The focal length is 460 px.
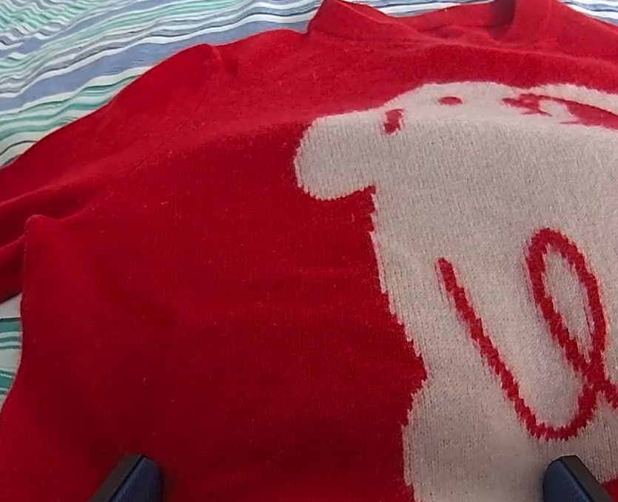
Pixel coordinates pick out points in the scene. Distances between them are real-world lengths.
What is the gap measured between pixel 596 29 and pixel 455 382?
269 mm

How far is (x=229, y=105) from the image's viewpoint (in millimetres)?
209

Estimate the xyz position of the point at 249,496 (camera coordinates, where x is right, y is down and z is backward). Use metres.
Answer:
(-0.014, 0.052, -0.088)

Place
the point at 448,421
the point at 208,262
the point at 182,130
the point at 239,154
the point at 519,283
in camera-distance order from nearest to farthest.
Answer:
the point at 448,421 < the point at 519,283 < the point at 208,262 < the point at 239,154 < the point at 182,130

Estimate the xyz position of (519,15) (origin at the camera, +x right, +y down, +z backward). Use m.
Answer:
(0.130, -0.160, -0.247)

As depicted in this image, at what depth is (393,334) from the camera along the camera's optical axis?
10.2 centimetres

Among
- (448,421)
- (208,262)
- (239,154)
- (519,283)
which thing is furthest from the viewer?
(239,154)

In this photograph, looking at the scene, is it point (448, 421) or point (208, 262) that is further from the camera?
point (208, 262)

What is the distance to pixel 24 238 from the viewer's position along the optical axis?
151mm

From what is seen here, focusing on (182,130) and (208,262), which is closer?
(208,262)

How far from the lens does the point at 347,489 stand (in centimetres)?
8.5

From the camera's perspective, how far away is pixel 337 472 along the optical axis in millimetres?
87

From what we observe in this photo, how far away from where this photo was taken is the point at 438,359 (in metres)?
0.096

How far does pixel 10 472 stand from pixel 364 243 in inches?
4.59

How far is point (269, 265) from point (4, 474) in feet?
0.312

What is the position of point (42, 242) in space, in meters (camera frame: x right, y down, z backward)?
(-0.096, -0.007, -0.145)

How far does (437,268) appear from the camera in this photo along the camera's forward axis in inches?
4.54

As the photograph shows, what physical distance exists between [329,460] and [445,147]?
4.29 inches

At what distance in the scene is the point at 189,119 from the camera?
0.677ft

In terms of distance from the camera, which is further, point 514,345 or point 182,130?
point 182,130

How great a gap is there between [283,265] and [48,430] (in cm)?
8.0

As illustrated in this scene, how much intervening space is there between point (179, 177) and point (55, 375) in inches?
3.20

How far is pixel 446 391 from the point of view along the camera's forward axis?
0.090m
